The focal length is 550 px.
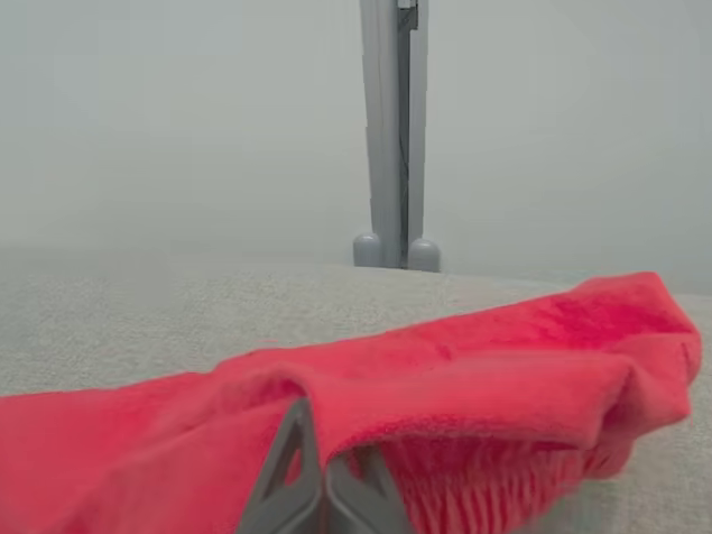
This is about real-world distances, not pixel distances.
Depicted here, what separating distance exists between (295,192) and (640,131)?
1.297 ft

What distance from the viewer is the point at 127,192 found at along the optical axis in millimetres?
817

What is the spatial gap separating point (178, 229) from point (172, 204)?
0.128 feet

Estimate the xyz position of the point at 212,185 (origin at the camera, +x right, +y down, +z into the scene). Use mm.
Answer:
(-200, -111, 774)

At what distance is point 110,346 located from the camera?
316 millimetres

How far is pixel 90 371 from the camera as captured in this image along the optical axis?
0.292 metres

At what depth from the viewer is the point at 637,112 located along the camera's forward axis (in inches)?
23.10

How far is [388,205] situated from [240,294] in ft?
1.273

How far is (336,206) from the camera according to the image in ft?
2.432

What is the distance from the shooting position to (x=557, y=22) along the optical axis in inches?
22.58

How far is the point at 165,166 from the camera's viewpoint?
2.554 feet

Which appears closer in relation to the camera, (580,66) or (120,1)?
(580,66)

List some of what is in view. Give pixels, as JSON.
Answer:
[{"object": "red cloth", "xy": [449, 381]}]

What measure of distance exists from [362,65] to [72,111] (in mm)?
418

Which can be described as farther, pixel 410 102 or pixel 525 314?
pixel 410 102

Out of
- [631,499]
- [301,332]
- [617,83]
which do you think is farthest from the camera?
[617,83]

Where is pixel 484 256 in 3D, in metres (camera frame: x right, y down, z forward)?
(0.157, -0.011, 0.706)

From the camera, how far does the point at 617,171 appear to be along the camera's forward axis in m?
0.617
